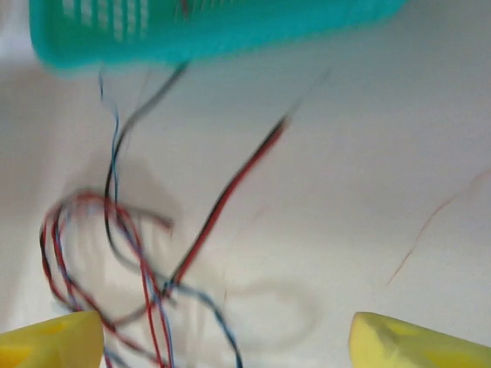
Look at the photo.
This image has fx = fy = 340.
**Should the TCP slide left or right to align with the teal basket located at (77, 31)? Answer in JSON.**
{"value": "left"}

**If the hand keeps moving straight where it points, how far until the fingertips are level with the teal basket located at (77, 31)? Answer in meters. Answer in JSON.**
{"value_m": 0.201}

